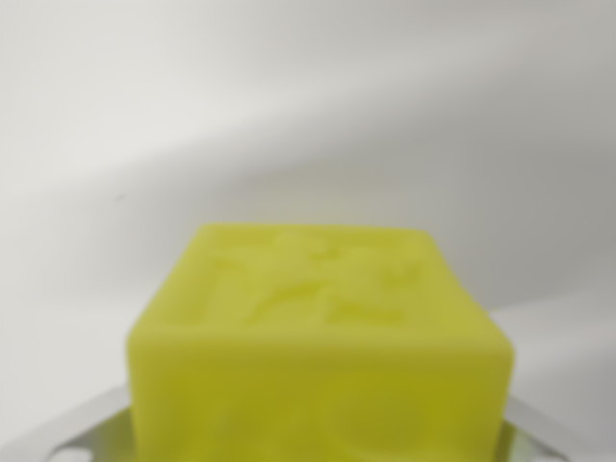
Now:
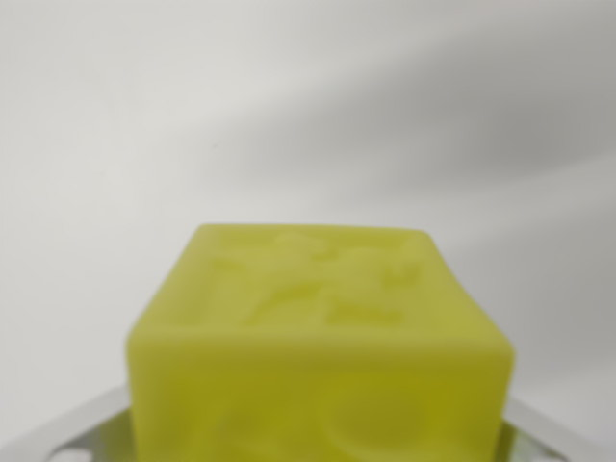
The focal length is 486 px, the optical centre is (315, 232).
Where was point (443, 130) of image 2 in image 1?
[553, 170]
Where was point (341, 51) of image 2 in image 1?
[362, 19]
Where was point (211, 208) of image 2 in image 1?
[123, 308]
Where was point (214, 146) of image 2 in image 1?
[123, 200]
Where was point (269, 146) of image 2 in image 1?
[226, 200]
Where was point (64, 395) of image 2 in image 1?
out of view
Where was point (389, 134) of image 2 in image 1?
[451, 177]
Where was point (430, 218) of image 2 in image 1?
[521, 326]
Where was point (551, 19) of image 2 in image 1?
out of view
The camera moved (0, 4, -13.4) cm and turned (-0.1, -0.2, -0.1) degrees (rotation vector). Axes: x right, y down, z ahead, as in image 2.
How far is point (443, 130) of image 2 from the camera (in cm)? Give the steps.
In image 1: (553, 170)
Lens distortion: small
Without the rotation = (553, 170) rotated by (0.1, 0.2, 0.1) degrees = (555, 169)
Shift in x = 555 - 443 = 112 px
Pixels from centre = 555 - 315 = 240 px
Depth = (focal length * move right - pixels from centre * move ahead) / shift = (486 * 0 - 240 * (-13.4)) / 112 = (0 - (-3216)) / 112 = 3216 / 112 = 28.7 cm
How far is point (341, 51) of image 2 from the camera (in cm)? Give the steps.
In image 1: (362, 19)
Lens distortion: small
Without the rotation = (362, 19) rotated by (0.1, 0.2, 0.1) degrees = (364, 18)
Shift in y = 18 - 51 = -33 px
Pixels from centre = 18 - 232 = -214 px
Depth = (focal length * move down - pixels from centre * move ahead) / shift = (486 * 4 - (-214) * (-13.4)) / (-33) = (1944 - 2867.6) / (-33) = -923.6 / (-33) = 28.0 cm
